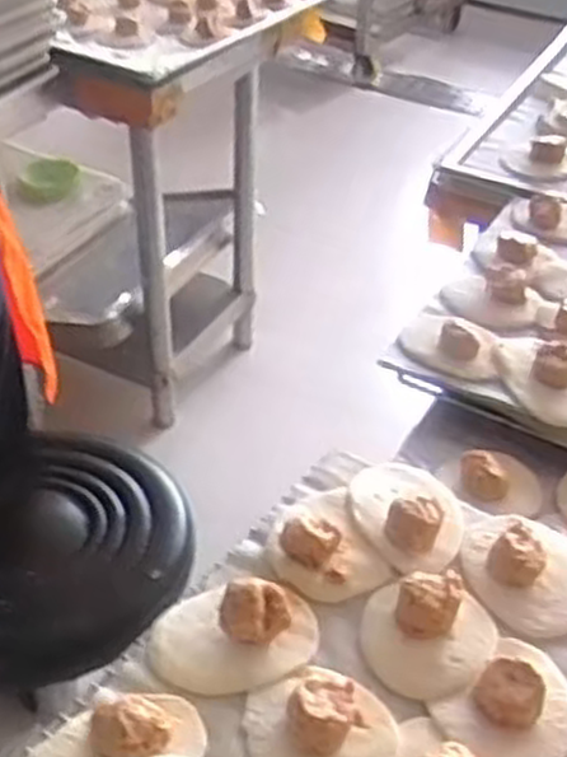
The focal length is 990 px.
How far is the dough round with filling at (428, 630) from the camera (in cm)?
64.5
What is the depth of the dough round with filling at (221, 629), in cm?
63.9
